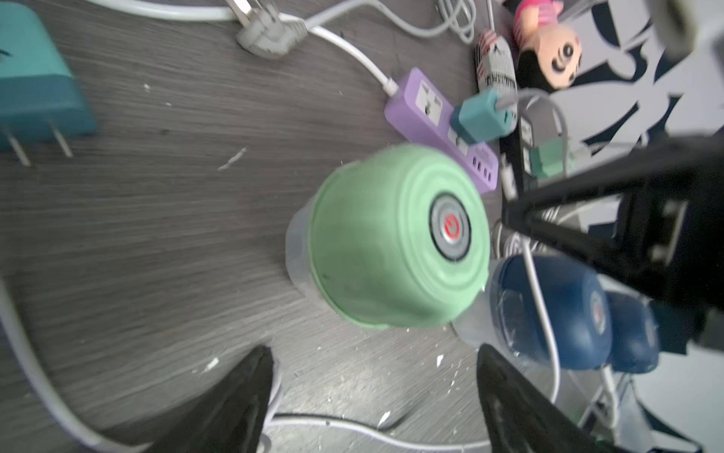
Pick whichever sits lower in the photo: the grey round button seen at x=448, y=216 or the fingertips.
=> the fingertips
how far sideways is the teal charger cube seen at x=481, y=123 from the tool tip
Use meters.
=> right 0.111
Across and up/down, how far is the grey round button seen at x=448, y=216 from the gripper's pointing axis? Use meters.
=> right 0.033, up 0.042
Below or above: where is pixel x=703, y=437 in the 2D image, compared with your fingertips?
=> below
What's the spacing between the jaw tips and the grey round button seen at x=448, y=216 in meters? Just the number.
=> 0.062
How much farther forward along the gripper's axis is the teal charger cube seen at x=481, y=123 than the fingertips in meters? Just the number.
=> 0.200
